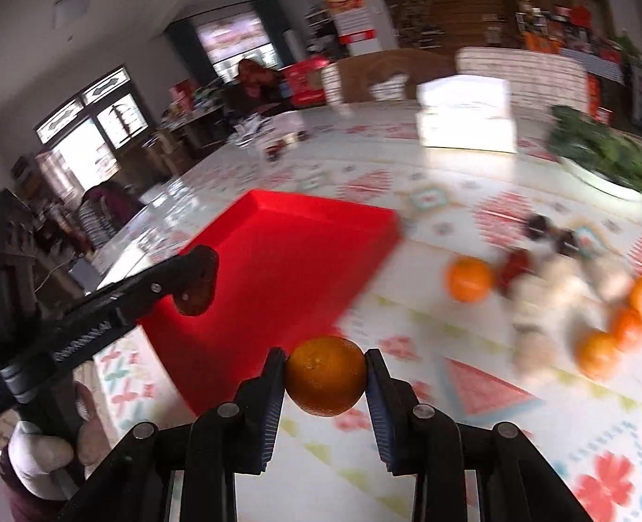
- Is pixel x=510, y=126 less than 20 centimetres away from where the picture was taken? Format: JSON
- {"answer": false}
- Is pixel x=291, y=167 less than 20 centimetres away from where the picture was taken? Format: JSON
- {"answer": false}
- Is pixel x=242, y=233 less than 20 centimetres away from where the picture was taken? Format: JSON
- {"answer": false}
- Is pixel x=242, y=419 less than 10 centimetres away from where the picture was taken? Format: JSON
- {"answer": true}
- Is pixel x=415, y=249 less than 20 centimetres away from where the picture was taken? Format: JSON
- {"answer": false}
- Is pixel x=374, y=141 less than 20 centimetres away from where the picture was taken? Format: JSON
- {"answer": false}
